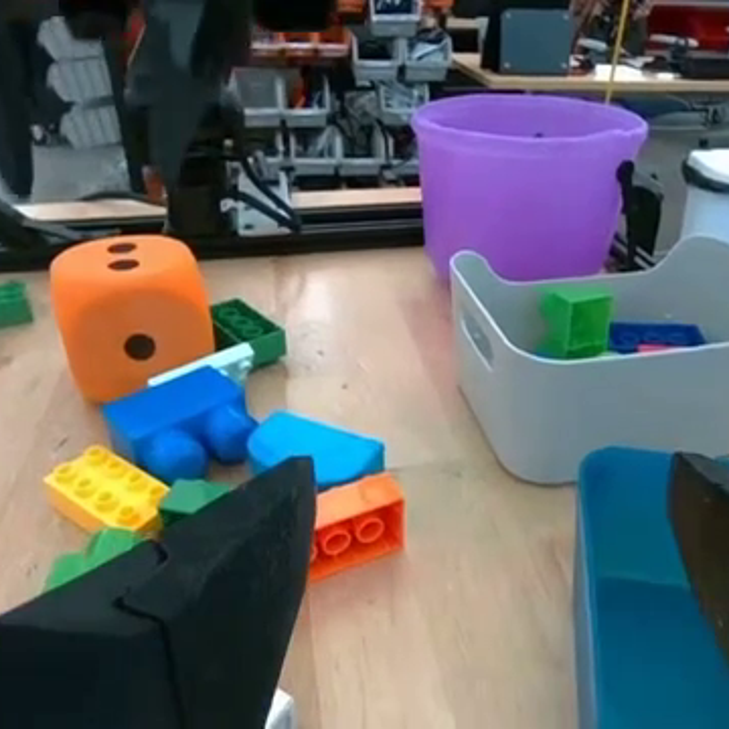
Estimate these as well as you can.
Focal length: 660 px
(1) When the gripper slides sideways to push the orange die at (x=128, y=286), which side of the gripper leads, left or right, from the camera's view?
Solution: left
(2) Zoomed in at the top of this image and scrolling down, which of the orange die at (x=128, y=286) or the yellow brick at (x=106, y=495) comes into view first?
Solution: the orange die
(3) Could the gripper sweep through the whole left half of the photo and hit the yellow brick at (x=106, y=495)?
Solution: yes
